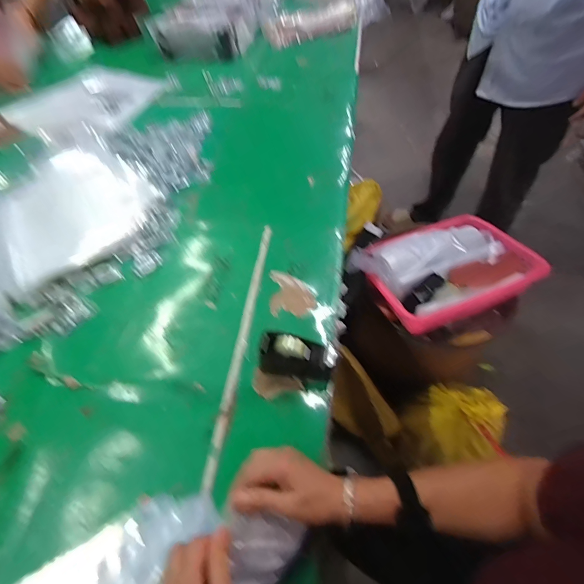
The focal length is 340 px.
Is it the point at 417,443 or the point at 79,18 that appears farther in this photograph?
the point at 79,18

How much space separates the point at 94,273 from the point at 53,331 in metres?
0.124

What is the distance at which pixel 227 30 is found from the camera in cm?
100.6

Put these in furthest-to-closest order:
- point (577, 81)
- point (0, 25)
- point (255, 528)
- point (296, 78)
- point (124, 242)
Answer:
point (0, 25), point (296, 78), point (577, 81), point (124, 242), point (255, 528)

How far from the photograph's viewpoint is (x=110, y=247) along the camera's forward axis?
659 mm

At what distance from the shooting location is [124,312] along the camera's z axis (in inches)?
23.74

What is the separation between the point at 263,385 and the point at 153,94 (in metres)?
0.920

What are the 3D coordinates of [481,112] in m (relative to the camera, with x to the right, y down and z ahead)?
(0.536, -0.507, 0.955)

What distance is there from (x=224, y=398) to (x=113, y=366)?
0.646ft

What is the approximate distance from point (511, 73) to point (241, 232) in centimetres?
76.1

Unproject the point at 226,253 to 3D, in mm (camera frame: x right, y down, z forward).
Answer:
(-129, -75, 662)

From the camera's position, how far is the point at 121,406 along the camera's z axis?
51.4 cm

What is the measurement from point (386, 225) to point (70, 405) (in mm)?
1283

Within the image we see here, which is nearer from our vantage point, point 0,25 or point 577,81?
point 577,81

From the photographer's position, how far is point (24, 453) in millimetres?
477

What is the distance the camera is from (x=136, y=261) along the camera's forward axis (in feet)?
2.142

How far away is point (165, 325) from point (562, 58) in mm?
1009

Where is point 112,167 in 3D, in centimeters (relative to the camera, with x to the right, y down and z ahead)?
(-39.9, -27.8, 75.3)

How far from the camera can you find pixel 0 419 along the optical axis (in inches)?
20.30

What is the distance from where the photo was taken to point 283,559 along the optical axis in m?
0.367

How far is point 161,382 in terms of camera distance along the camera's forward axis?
53.7 cm

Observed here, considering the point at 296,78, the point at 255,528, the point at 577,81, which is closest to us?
the point at 255,528

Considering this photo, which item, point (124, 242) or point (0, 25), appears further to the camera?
point (0, 25)
